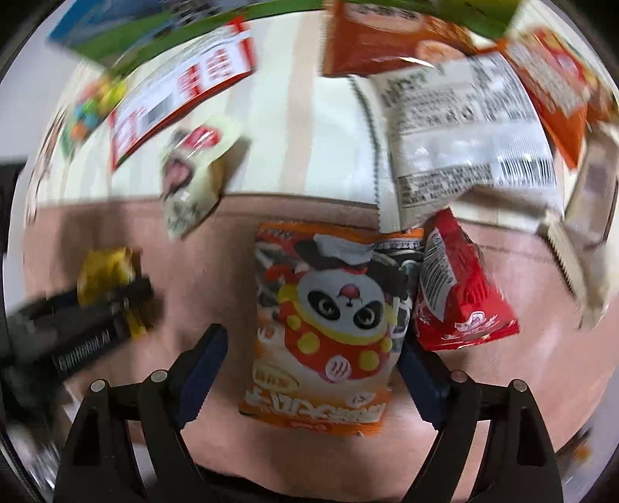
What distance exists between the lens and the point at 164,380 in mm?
72

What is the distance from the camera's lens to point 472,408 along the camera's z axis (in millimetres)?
47

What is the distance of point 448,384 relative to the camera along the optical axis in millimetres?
61

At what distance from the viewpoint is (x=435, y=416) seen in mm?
57

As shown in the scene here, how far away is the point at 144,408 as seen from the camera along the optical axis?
54mm

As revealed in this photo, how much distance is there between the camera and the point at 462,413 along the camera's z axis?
0.155 feet

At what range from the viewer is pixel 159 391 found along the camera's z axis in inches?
2.56
